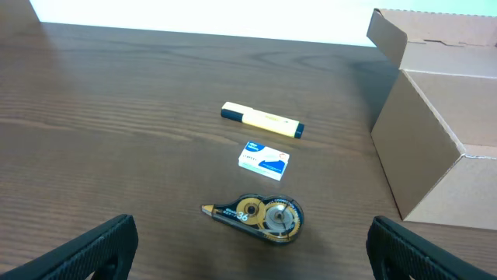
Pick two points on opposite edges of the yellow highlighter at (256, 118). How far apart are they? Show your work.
True size ≈ 11.6 cm
Edges: (221, 108), (302, 131)
Size in the image = sqrt((302 - 221)^2 + (131 - 108)^2) = 84 px
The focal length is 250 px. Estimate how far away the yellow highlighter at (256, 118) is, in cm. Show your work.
Distance from the camera = focal length * true size / size in the image = 250 * 11.6 / 84 = 34.5 cm
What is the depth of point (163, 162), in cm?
29.9
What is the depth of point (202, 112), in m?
0.371
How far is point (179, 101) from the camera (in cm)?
38.8
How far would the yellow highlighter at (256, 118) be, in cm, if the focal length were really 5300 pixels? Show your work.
Distance from the camera = focal length * true size / size in the image = 5300 * 11.6 / 84 = 731.9 cm
